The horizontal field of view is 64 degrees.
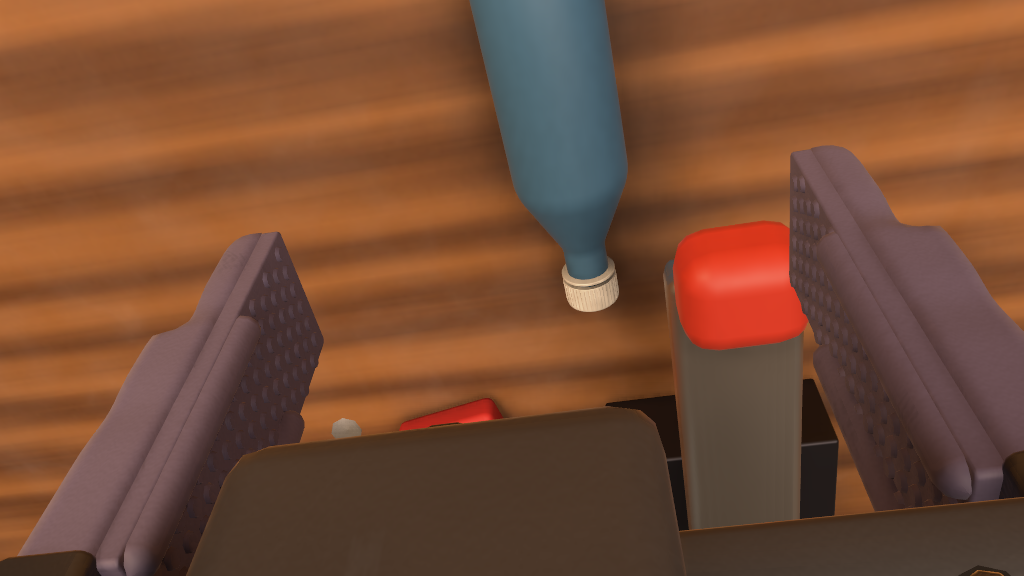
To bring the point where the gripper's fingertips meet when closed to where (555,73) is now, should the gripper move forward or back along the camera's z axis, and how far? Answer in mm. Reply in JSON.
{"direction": "forward", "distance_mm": 154}

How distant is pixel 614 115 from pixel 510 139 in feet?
0.145

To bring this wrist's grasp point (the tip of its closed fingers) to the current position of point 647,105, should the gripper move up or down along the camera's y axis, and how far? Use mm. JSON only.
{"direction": "up", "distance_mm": 77}

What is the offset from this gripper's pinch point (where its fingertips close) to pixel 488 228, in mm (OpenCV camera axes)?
(-17, -23, 255)

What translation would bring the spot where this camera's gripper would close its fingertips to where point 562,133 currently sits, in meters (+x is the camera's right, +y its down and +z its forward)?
(0.015, -0.055, 0.168)

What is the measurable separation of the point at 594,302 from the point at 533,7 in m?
0.148

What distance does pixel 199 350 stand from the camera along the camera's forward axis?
0.127 meters

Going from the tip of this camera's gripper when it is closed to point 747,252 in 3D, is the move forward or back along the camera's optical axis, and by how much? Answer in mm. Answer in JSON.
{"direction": "forward", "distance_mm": 111}

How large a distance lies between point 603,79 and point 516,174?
5.6cm

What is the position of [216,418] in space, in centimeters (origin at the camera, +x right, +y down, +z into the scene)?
(-4.2, 1.9, 11.7)

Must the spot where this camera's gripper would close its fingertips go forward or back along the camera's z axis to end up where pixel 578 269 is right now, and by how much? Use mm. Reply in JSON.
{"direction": "forward", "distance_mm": 227}

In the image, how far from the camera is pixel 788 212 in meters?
0.403

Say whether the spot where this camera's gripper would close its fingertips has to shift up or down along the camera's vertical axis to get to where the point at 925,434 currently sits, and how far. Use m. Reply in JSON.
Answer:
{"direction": "down", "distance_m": 0.023}

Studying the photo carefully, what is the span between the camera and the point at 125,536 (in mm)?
98

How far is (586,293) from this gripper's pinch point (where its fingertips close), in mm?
233

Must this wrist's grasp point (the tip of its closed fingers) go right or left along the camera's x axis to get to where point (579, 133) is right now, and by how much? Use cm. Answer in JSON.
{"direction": "right", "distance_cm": 2.2}

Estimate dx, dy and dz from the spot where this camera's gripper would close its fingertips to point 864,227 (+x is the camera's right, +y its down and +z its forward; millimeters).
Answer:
(47, -2, -38)

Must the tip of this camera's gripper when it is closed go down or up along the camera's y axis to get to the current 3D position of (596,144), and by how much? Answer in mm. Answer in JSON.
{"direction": "up", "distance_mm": 52}

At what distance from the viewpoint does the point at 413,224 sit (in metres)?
0.413

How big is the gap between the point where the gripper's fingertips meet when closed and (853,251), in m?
0.060
